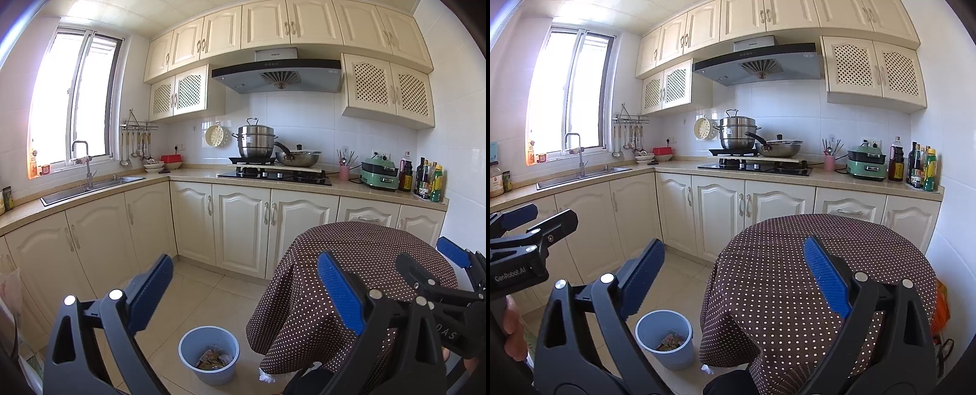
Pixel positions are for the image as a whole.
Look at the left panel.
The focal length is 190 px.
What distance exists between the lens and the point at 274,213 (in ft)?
3.637

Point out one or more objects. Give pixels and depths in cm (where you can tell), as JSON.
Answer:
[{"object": "white scrap", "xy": [267, 377]}, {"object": "stove", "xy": [273, 177], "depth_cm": 118.1}, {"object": "sink", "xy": [95, 186]}, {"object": "small blue-grey bin", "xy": [209, 373]}]

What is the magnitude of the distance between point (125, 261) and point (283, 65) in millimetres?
1628

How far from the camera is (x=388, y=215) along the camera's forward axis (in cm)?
83.5

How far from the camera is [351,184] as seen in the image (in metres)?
1.085

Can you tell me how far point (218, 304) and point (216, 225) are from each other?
553mm

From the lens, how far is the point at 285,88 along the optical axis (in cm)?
132.2

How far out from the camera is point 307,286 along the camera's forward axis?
350 mm

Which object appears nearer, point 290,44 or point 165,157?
point 290,44

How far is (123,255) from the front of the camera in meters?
1.011

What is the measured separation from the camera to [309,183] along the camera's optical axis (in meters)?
1.082

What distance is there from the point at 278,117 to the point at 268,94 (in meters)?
0.253

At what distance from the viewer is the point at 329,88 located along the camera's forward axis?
1141 millimetres

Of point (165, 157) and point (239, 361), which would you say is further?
point (165, 157)

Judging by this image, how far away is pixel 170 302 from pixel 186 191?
2.649ft

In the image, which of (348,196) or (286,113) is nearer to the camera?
(348,196)

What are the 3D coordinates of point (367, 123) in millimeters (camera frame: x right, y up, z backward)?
(999, 636, -1180)

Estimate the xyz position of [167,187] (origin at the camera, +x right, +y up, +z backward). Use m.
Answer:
(-0.598, 0.116, -1.375)
